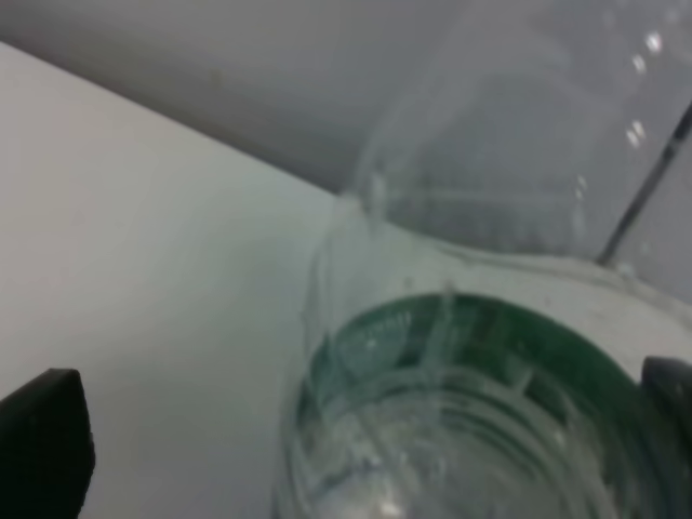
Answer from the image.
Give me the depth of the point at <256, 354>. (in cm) 20.6 cm
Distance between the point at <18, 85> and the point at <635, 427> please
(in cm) 27.2 cm
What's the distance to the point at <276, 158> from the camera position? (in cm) 36.0 cm
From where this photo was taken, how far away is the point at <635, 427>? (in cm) 12.3 cm
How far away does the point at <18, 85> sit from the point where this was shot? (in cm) 28.3 cm
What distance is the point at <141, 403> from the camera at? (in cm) 18.5 cm
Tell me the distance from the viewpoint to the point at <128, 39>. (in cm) 33.5 cm
